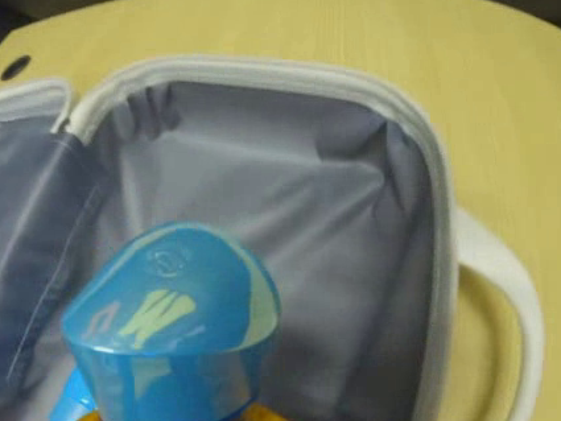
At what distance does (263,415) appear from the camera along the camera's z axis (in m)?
0.125

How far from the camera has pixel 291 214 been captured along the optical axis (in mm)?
265

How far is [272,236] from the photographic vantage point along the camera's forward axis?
26.1 centimetres

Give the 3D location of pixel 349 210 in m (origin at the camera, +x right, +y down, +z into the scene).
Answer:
(0.042, -0.001, 0.259)

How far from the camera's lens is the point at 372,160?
254mm

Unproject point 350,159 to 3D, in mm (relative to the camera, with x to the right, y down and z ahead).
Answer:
(44, -36, 262)

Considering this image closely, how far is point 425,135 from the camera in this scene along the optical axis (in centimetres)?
20.4

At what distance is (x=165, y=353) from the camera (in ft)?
0.260

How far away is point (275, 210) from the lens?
0.268m

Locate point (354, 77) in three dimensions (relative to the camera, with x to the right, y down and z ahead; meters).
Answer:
(0.043, -0.081, 0.223)

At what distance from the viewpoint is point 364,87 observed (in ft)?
0.722

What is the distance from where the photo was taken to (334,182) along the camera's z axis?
26.6 centimetres
